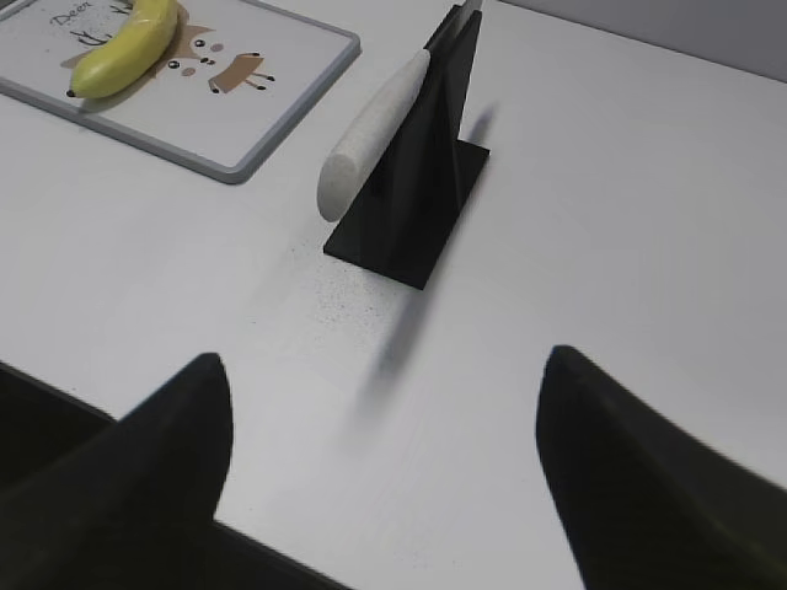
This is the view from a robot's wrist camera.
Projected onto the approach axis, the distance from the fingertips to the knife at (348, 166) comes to 17.1cm.
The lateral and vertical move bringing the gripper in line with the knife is 1.6cm to the left and 0.3cm up.
